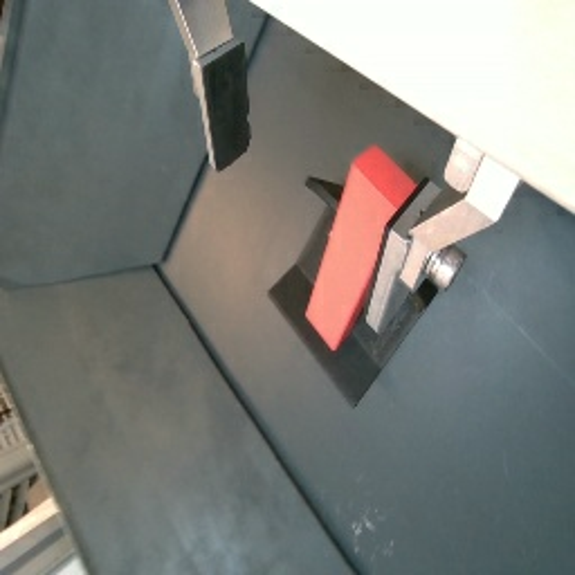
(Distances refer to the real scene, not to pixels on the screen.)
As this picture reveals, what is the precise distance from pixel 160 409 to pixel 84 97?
0.915ft

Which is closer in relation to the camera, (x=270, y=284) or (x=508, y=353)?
(x=508, y=353)

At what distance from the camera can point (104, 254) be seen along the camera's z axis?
0.466m

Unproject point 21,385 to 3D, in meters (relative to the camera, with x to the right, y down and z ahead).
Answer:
(-0.317, 0.090, 0.424)

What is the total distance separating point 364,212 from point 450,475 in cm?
21.4

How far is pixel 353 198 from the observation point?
23.8 centimetres

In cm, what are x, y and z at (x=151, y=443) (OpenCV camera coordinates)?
(-15.1, 13.7, 40.7)

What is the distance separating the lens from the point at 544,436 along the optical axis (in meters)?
0.282

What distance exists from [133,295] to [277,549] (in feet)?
0.979

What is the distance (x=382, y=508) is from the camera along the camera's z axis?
0.356m

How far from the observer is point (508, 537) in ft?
0.990

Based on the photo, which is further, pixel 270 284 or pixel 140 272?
pixel 140 272

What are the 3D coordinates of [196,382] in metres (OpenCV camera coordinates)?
(-0.104, 0.089, 0.433)

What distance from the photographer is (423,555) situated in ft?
1.115

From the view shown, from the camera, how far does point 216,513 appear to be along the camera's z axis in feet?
1.260

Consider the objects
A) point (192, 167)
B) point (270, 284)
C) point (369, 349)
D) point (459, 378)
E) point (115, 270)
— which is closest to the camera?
point (459, 378)

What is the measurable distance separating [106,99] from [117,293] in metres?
0.186

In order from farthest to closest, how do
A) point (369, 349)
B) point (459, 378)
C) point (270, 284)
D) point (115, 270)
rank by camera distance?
point (115, 270) → point (270, 284) → point (369, 349) → point (459, 378)

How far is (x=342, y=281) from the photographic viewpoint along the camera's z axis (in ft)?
0.930

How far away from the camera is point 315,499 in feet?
1.299

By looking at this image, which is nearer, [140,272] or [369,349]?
[369,349]

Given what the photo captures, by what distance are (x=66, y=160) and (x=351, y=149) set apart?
1.078 ft

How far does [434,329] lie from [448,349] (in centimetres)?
1.7
